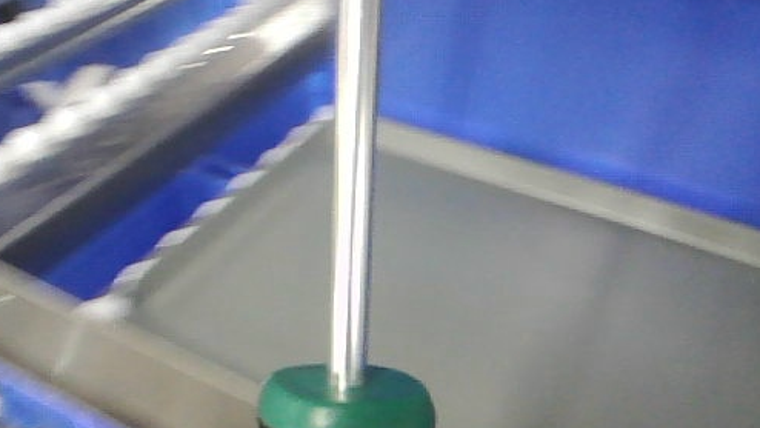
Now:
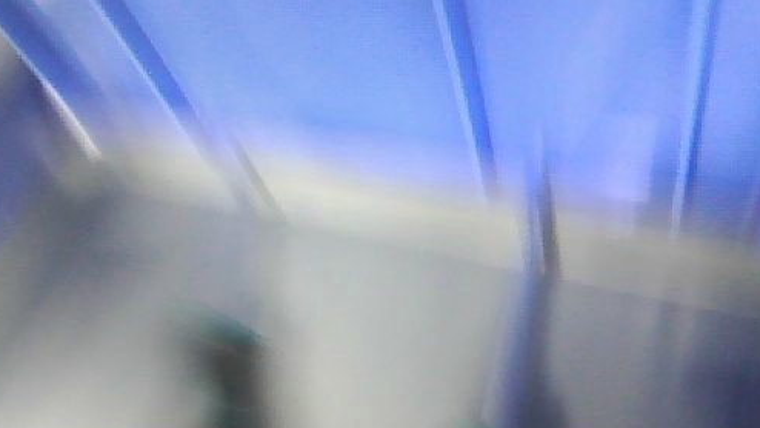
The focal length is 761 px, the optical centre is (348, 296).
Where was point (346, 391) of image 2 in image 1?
[559, 274]
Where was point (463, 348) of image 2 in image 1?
[632, 266]
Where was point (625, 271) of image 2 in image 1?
[724, 248]
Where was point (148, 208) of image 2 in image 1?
[401, 162]
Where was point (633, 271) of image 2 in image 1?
[729, 249]
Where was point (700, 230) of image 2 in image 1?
out of view
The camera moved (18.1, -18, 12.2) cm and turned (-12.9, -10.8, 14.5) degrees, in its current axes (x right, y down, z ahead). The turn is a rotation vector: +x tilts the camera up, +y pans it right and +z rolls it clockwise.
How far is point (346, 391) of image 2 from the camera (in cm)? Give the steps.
In image 1: (559, 274)
Lens distortion: small
Corrected for the turn = (559, 274) rotated by (12.9, 10.8, -14.5) degrees = (699, 12)
Parallax in y = 12 - 391 = -379 px
Pixels from centre = 12 - 296 = -284 px
Depth = (focal length * move down - pixels from centre * move ahead) / parallax = (761 * (-18) - (-284) * 12.2) / (-379) = (-13698 - (-3464.8)) / (-379) = -10233.2 / (-379) = 27.0 cm
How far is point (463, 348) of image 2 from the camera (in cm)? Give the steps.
In image 1: (632, 266)
Lens distortion: small
Corrected for the turn = (632, 266) rotated by (12.9, 10.8, -14.5) degrees = (785, -23)
Parallax in y = -23 - 348 = -371 px
Pixels from centre = -23 - 296 = -319 px
Depth = (focal length * move down - pixels from centre * move ahead) / parallax = (761 * (-18) - (-319) * 12.2) / (-371) = (-13698 - (-3891.8)) / (-371) = -9806.2 / (-371) = 26.4 cm
